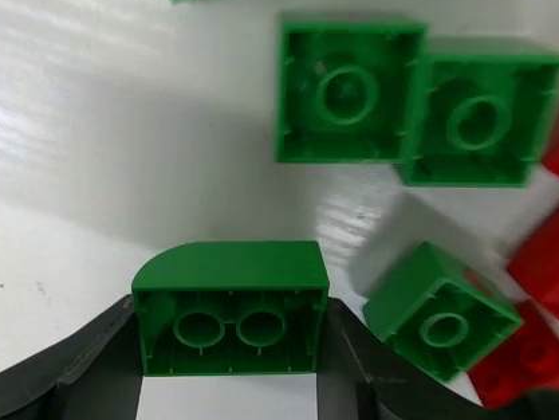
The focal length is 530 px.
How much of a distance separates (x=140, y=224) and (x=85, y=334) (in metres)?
0.056

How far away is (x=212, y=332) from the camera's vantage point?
0.138m

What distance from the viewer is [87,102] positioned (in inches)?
5.54

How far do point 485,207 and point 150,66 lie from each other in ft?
0.346

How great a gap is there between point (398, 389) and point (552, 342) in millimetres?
105

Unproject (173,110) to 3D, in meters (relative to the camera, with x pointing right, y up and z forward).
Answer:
(-0.029, 0.027, 0.143)

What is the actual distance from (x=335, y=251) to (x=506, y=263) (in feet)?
0.182

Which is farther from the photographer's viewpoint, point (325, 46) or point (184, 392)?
point (184, 392)

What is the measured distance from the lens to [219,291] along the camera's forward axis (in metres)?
0.140

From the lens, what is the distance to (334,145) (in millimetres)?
130

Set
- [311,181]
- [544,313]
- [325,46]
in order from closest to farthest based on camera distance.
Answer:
1. [325,46]
2. [311,181]
3. [544,313]

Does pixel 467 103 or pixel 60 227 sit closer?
pixel 467 103

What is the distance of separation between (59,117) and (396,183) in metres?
0.097

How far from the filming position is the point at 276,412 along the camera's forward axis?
20.0 cm

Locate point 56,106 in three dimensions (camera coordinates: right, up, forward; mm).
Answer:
(-60, 28, 141)

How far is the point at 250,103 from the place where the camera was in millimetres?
144

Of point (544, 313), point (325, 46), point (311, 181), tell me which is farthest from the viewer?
point (544, 313)

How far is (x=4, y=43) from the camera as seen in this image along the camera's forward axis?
0.434ft

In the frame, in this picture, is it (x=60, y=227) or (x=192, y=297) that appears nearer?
(x=192, y=297)

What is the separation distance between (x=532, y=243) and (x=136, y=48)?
0.128m

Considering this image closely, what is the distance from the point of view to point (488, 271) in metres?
0.174

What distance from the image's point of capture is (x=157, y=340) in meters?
0.141

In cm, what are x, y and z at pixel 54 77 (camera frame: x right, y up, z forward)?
(-5.9, 3.5, 13.7)
